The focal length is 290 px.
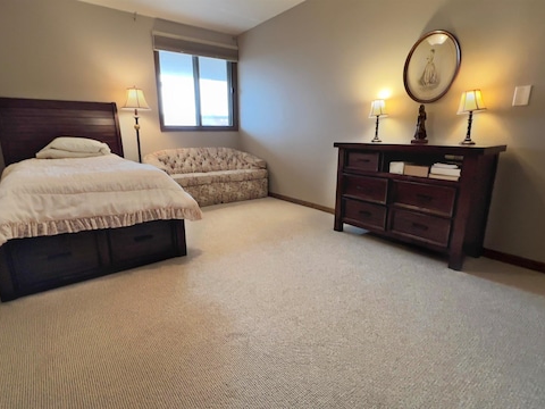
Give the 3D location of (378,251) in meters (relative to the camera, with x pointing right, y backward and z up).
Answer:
(0.91, -2.54, -0.40)

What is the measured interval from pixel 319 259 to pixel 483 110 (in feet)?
5.67

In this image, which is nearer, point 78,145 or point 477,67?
point 477,67

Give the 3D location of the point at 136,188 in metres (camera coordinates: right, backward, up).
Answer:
(-1.00, -2.13, 0.12)

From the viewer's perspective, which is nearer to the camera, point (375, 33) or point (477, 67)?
point (477, 67)

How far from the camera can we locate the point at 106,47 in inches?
148

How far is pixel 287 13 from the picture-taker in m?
3.85

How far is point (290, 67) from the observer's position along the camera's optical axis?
3.98m

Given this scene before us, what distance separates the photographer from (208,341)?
1414 millimetres

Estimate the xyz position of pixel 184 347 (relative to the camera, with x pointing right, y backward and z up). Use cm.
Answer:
(-42, -137, -67)

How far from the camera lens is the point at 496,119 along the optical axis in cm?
231

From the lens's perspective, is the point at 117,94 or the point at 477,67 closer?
the point at 477,67

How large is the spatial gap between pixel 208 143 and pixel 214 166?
1.89ft

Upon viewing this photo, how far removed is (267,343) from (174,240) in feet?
4.20

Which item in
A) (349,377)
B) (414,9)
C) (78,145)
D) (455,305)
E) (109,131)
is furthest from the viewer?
(109,131)

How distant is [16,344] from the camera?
1368mm

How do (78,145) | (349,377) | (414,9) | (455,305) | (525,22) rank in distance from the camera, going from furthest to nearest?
(78,145) > (414,9) > (525,22) > (455,305) > (349,377)

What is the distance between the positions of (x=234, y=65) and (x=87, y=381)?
476 centimetres

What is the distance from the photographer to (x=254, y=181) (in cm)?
448

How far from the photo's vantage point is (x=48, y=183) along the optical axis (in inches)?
73.5

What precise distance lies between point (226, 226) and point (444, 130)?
2265mm

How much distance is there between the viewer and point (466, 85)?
2.43 m

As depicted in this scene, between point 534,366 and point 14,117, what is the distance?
16.2ft
